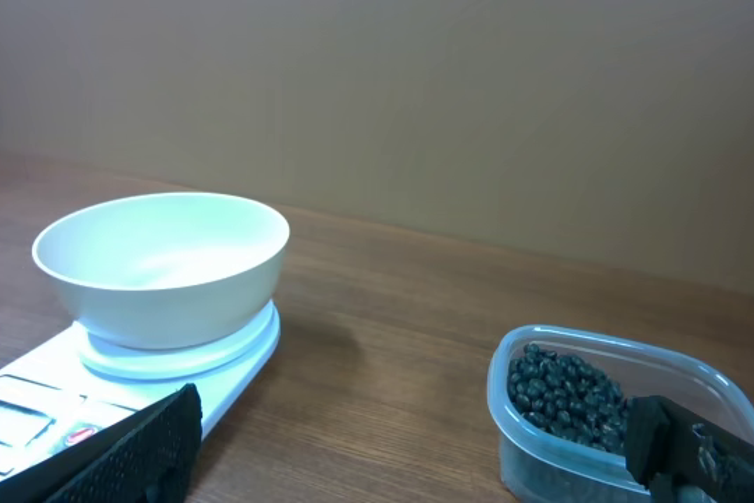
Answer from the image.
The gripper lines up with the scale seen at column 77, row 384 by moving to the left.
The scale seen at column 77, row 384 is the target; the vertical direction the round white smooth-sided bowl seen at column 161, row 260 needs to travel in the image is down.
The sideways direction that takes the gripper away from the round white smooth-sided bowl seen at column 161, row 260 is right.
